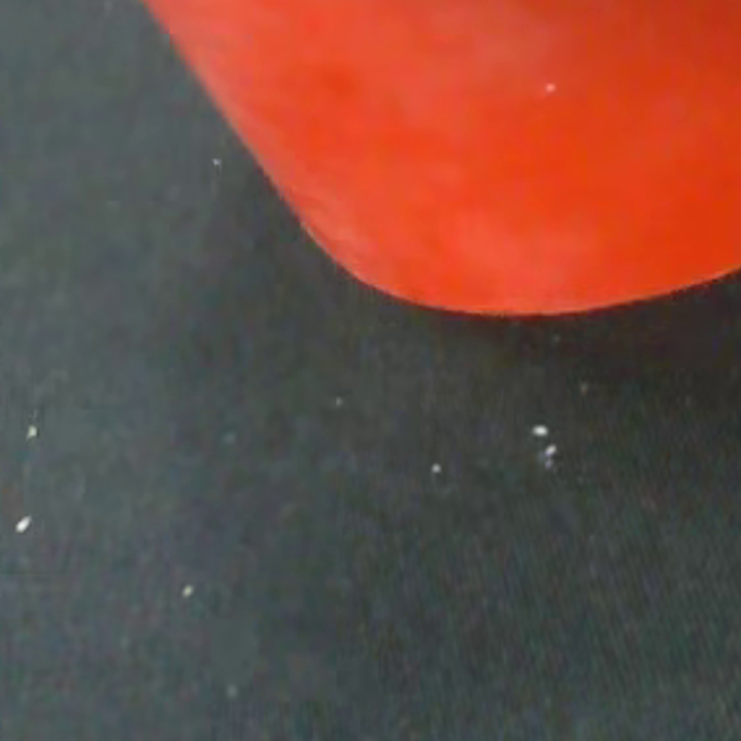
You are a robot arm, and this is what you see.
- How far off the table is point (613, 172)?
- 1.9 centimeters
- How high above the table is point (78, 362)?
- 0.0 centimeters
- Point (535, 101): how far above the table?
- 3.0 centimeters
